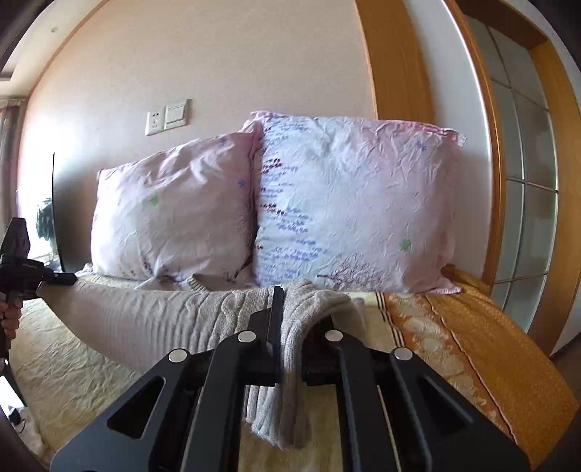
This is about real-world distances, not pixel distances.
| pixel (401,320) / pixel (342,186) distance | 26.0cm |
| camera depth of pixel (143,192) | 42.6cm |
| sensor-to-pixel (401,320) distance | 33.2cm |
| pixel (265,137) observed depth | 46.7cm |
